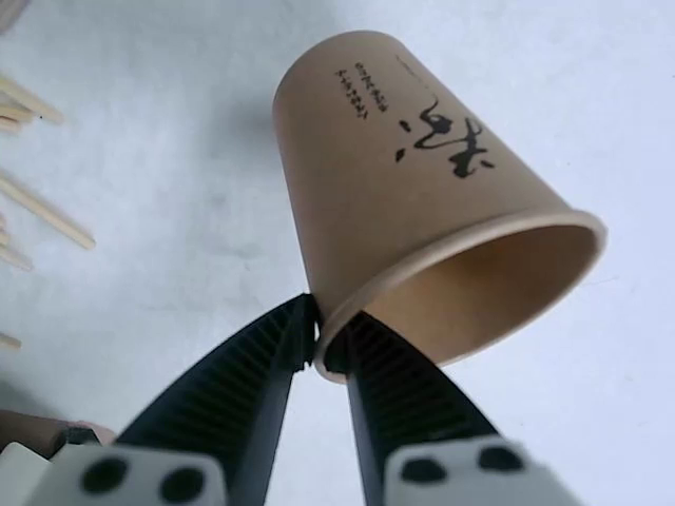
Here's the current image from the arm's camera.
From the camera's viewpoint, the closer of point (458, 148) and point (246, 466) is point (246, 466).
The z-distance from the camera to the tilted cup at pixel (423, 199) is 10.7 cm.
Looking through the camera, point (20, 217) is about 21.9 cm away.
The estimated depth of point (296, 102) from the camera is 15.1 cm.
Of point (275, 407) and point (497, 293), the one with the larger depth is point (497, 293).
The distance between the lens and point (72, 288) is 23.4 cm.
